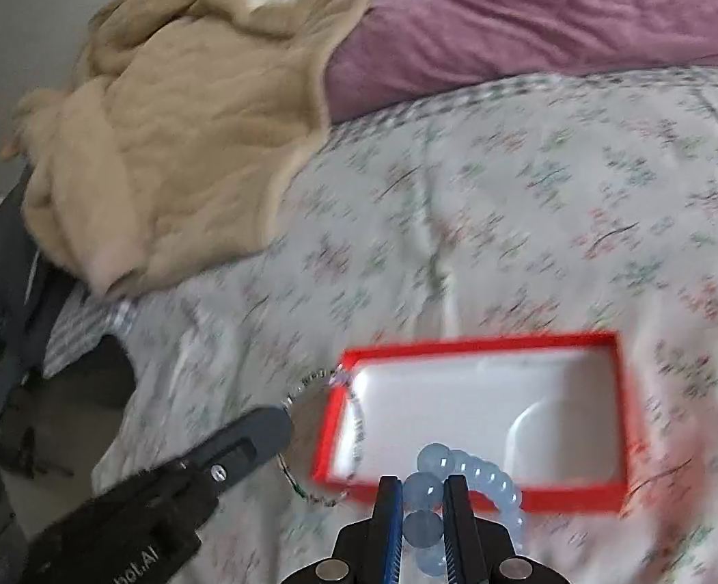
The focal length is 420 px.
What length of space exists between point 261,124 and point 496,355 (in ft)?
1.646

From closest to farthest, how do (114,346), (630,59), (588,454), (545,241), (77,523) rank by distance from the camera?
(77,523)
(588,454)
(545,241)
(630,59)
(114,346)

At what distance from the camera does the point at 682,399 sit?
20.2cm

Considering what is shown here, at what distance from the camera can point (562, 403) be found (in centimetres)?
21.1

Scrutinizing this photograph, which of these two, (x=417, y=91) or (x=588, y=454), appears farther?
(x=417, y=91)

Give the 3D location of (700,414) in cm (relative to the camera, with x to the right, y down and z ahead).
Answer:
(20.8, 6.5, 18.8)

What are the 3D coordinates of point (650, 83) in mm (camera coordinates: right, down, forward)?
(322, -274, 371)

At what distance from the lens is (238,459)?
0.454 feet

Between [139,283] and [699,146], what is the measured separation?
77.8 centimetres

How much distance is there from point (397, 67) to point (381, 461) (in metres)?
0.527

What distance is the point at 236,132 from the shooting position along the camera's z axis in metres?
0.588

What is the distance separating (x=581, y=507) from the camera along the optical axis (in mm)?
180

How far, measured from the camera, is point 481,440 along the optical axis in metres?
0.222

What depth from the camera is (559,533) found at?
19.0cm

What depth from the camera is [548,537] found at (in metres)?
0.191

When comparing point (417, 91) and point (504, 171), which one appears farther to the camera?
point (417, 91)

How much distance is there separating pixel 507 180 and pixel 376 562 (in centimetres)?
35.3
